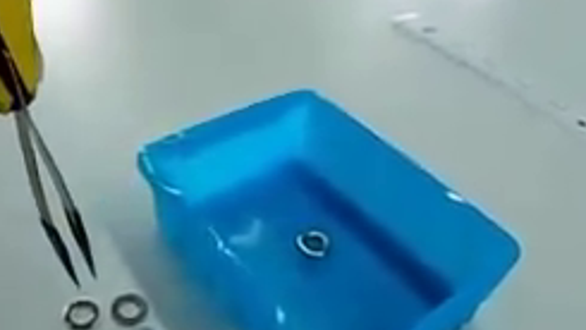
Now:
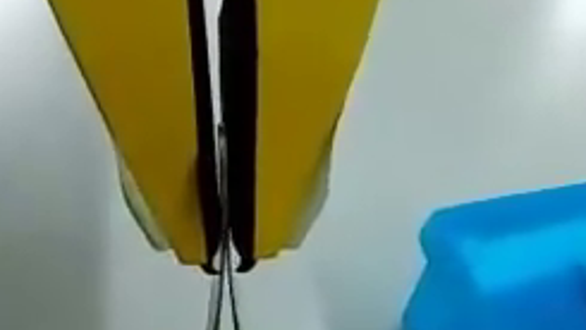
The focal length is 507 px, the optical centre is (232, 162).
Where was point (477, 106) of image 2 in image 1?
[209, 76]
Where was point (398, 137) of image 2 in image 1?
[147, 115]
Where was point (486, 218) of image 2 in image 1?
[179, 143]
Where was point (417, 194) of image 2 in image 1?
hidden
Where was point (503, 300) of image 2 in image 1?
[228, 195]
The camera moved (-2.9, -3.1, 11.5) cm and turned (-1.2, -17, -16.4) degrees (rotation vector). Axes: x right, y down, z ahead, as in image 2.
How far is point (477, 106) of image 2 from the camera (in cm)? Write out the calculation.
In image 1: (209, 76)
Lens distortion: too large to triangulate
Depth by eye: about 29.2 cm
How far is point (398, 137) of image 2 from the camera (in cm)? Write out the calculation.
In image 1: (147, 115)
Lens distortion: too large to triangulate
Depth by eye: about 26.4 cm
